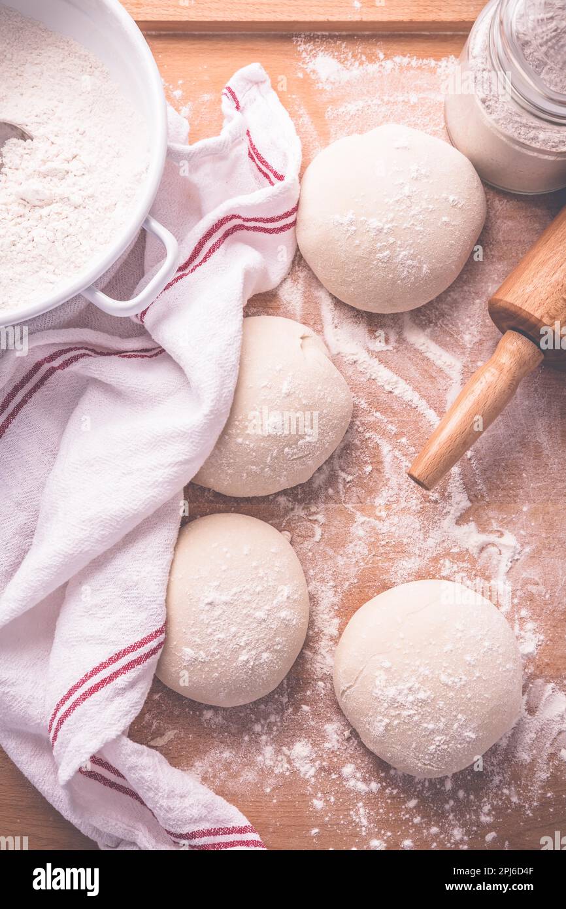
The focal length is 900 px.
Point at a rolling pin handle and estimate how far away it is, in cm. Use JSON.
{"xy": [477, 407], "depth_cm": 52.4}
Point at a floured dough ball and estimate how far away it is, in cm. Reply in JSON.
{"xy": [429, 675], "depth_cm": 52.2}
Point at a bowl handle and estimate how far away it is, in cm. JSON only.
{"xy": [151, 284], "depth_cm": 48.7}
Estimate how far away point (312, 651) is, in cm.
56.3
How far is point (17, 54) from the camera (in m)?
0.509
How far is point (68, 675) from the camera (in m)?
0.518
